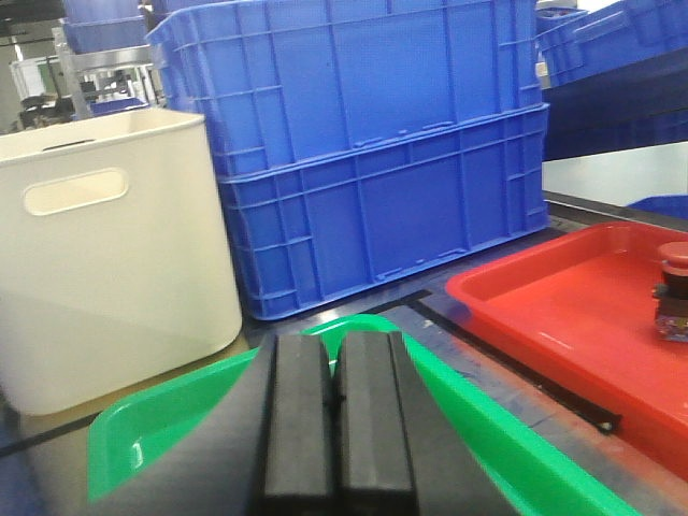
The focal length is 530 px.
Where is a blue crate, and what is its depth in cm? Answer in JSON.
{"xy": [326, 230], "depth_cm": 57.6}
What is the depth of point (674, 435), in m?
0.325
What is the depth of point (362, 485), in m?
0.070
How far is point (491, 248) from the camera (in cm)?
67.4
